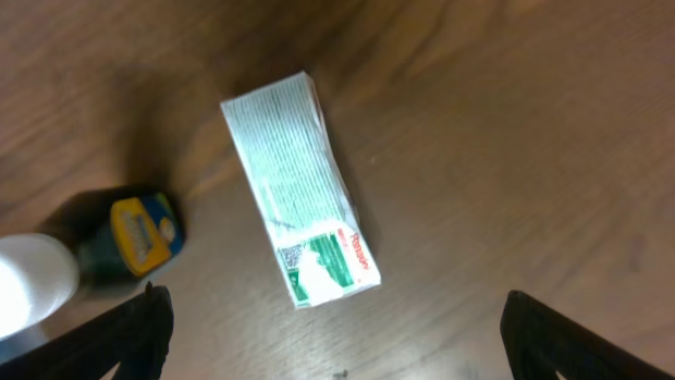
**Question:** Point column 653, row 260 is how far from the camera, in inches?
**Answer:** 8.9 in

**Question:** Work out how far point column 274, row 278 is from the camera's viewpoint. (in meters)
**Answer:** 0.222 m

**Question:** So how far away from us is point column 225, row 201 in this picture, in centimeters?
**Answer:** 21.6 cm

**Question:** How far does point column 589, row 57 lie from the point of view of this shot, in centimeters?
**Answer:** 21.3 cm

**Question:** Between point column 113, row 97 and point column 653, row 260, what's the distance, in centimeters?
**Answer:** 35.3 cm

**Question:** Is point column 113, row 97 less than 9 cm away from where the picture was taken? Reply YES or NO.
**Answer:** NO

